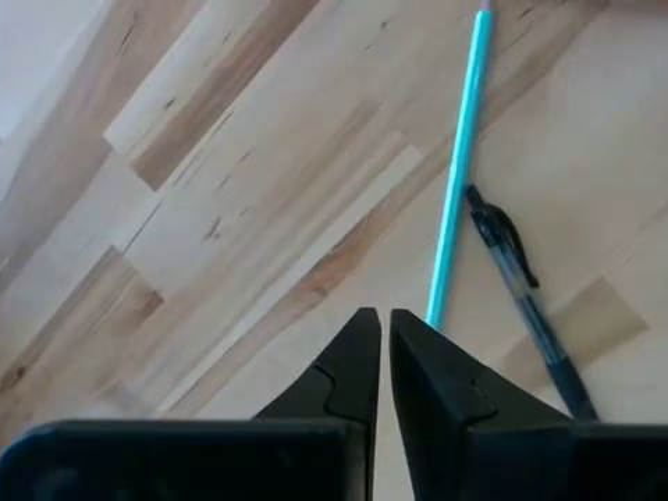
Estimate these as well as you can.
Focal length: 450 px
Question: Which image half, left or right, should the arm drop a lid in so it shares a side with the black pen at (529, 302)?
Answer: right

Question: Rejecting the object shown lower in the frame, which of the teal pencil at (458, 166) or the black pen at (529, 302) would be chosen?
Answer: the teal pencil

